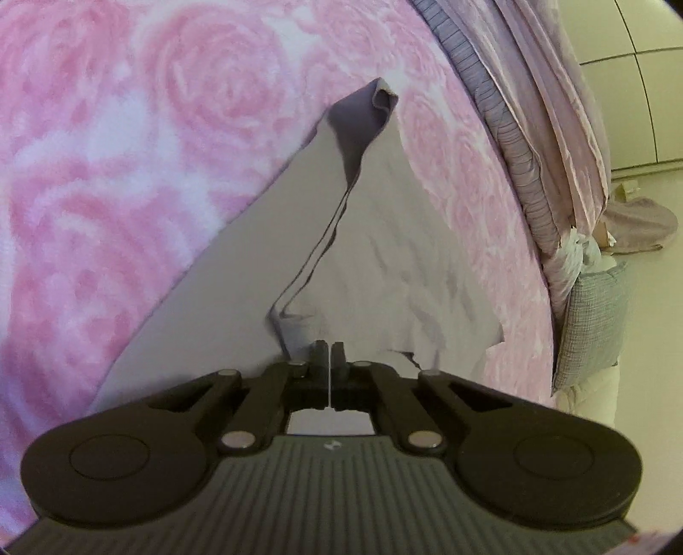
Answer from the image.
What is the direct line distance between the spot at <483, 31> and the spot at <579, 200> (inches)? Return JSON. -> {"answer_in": 15}
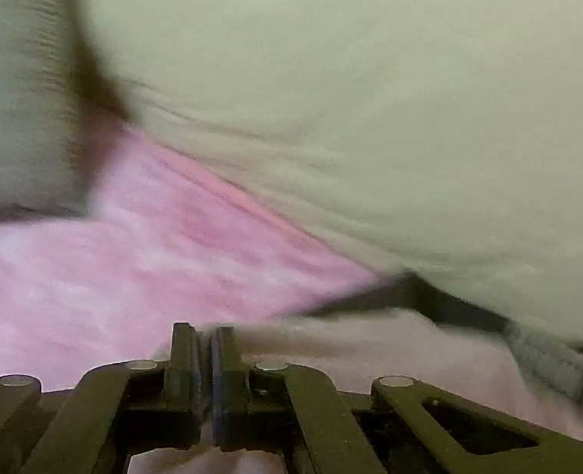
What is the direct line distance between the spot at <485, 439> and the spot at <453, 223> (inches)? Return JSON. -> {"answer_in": 12}
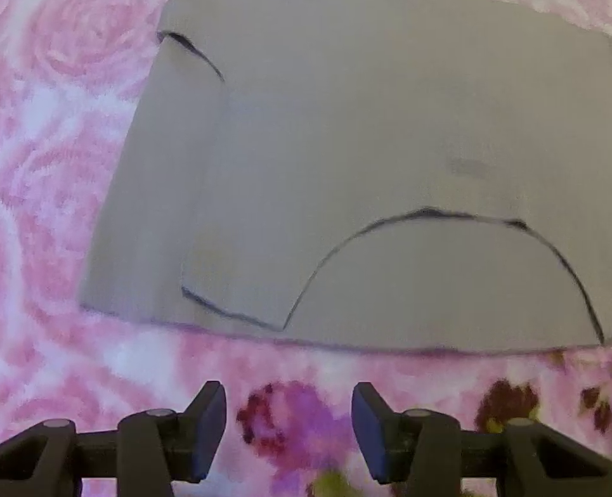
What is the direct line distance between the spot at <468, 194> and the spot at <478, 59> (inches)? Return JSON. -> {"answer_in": 4}
